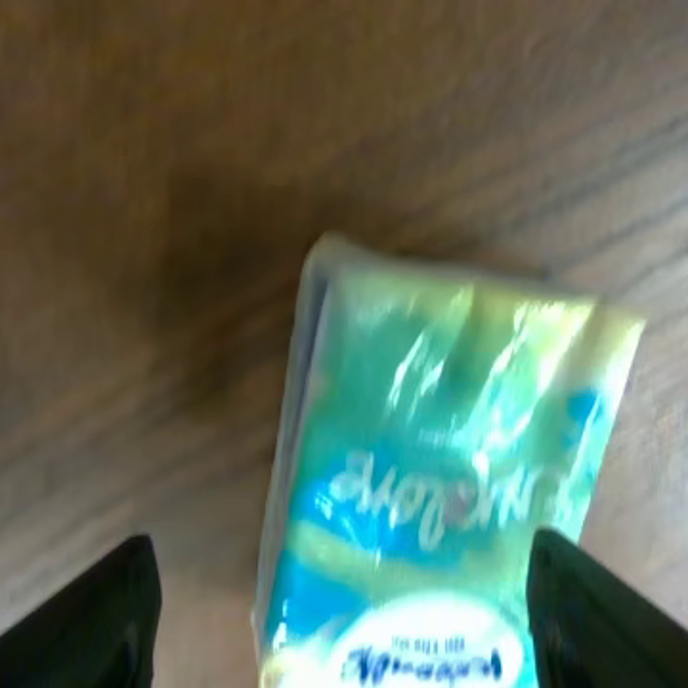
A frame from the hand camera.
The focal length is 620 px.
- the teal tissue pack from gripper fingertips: 1.4 inches
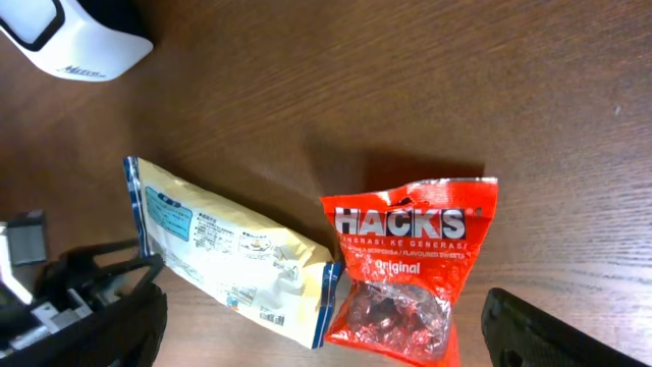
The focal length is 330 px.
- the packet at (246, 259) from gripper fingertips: 8.6 inches
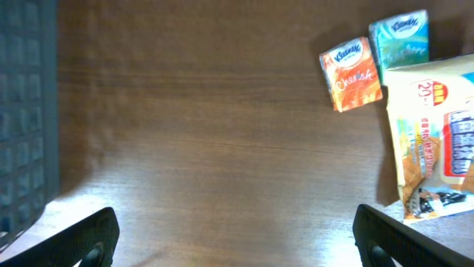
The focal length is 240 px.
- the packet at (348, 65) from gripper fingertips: 9.9 inches
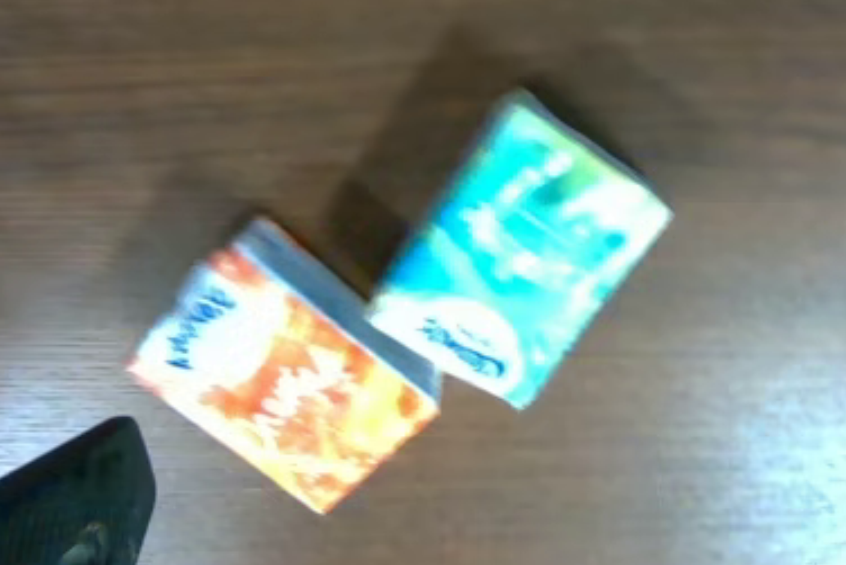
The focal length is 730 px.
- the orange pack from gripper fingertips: 4.9 inches
